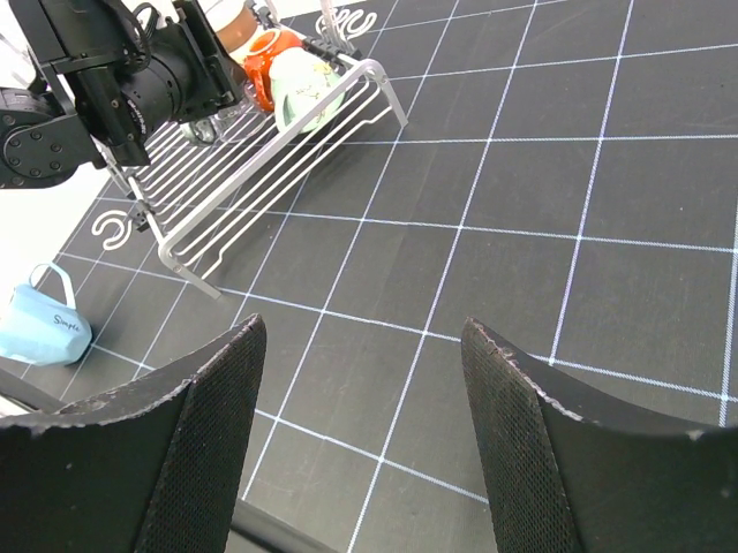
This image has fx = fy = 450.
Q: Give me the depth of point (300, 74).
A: roughly 487 mm
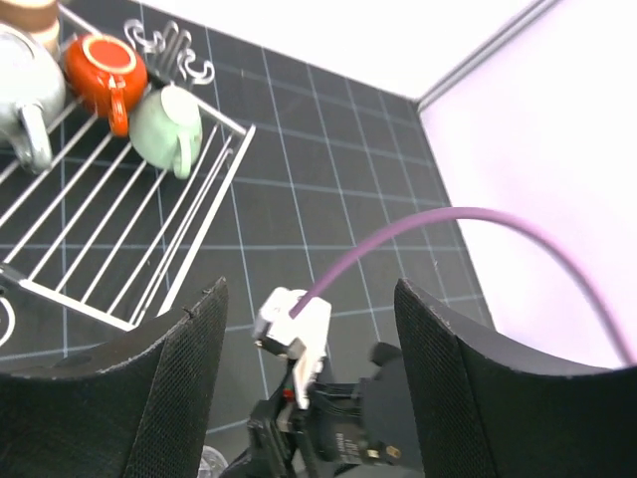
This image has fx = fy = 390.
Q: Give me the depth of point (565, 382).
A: roughly 49 mm
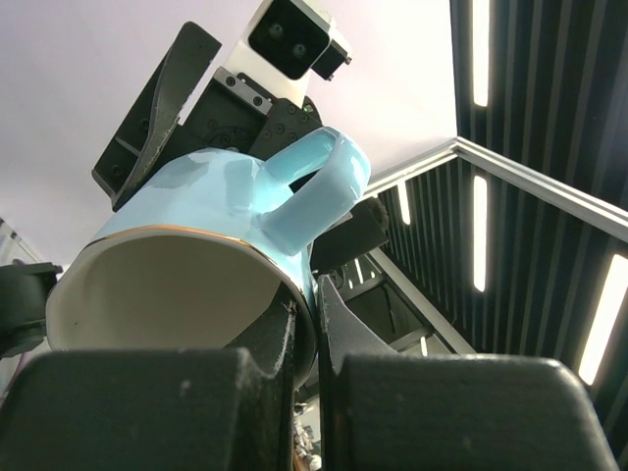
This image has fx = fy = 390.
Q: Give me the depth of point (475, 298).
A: roughly 3361 mm
